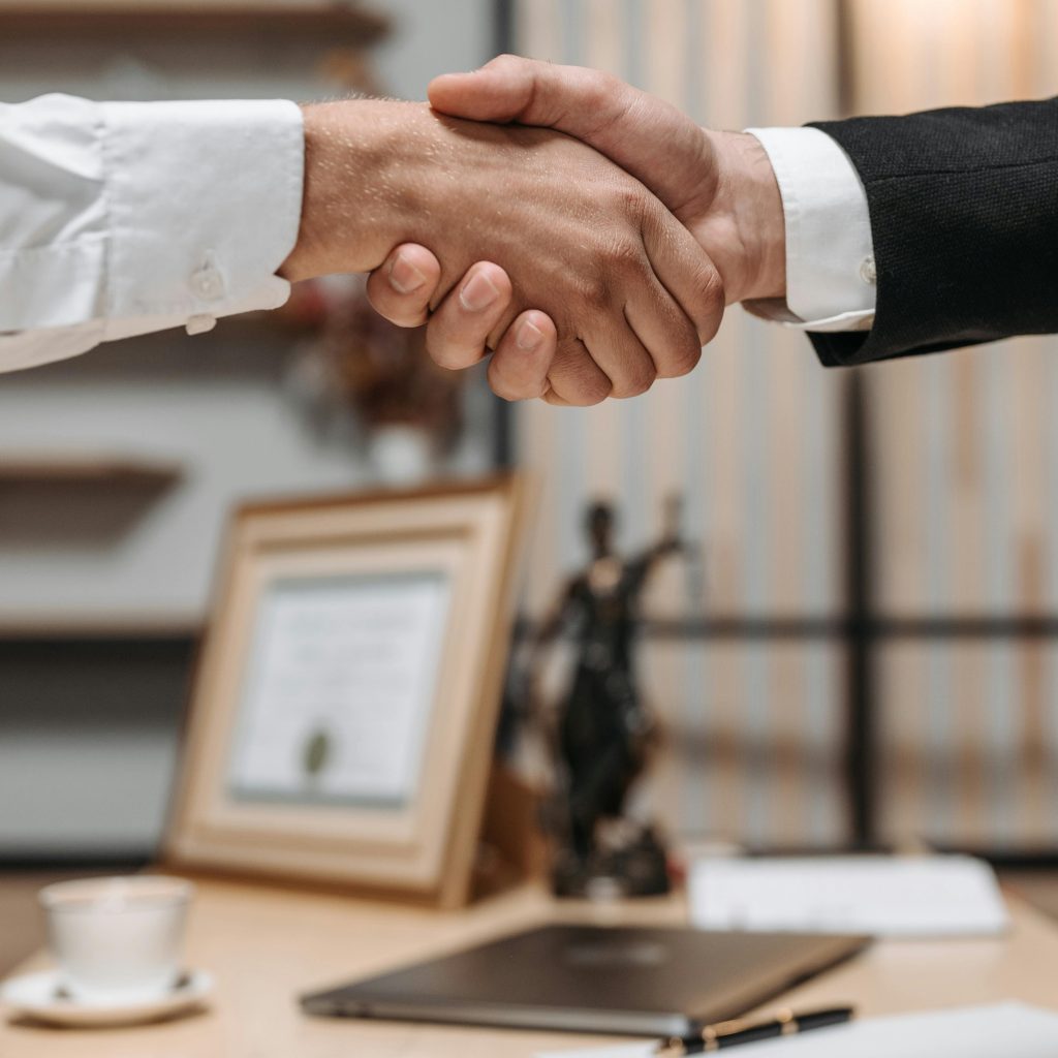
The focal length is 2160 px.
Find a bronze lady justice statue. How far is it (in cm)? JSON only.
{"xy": [603, 716], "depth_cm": 155.0}
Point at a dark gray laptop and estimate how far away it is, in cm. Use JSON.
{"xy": [593, 981], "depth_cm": 117.6}
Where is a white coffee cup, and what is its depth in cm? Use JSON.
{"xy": [118, 935], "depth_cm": 116.0}
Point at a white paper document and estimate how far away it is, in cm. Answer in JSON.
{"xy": [850, 894], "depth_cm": 141.7}
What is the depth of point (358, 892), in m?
1.506
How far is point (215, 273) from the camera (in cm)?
115.1
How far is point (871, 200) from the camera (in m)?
1.208
